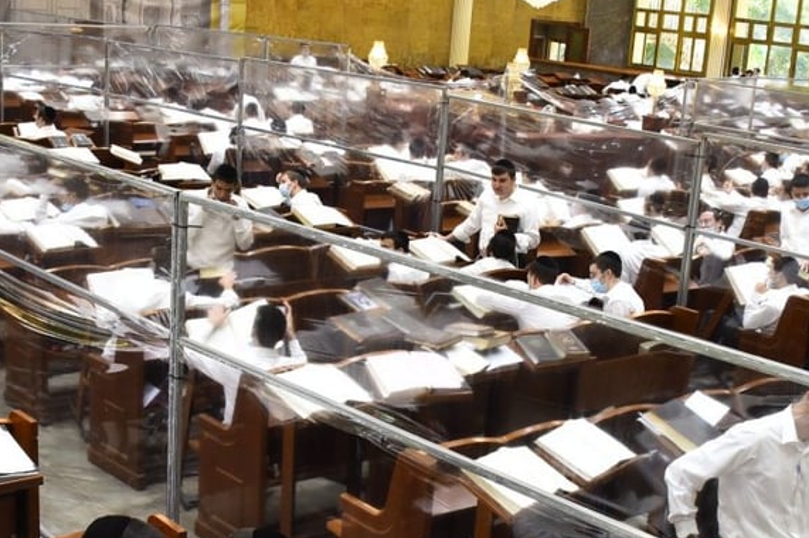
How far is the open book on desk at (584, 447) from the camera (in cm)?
436.7
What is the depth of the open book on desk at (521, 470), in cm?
433.2
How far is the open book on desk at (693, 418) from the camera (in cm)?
423.4
